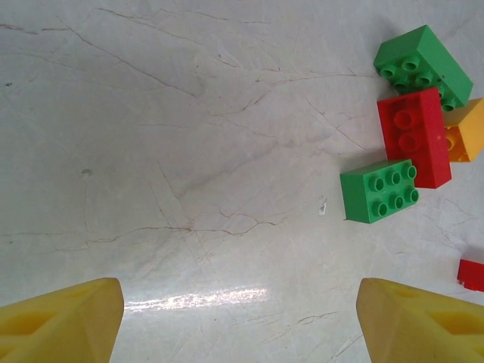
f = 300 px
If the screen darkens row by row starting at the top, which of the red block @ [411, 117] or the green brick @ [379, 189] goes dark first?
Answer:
The red block
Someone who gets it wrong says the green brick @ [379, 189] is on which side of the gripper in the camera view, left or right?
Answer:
Left
